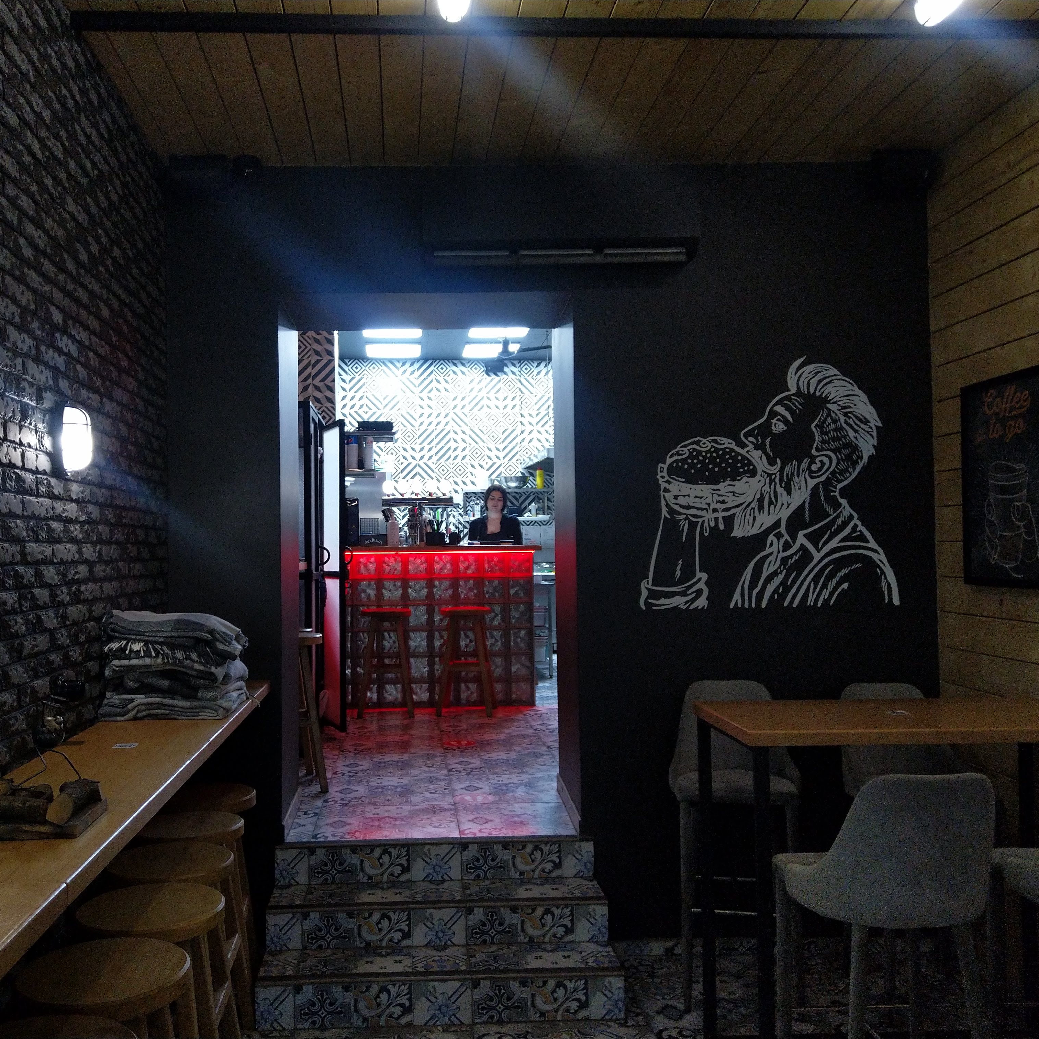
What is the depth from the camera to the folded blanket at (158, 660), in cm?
318.8
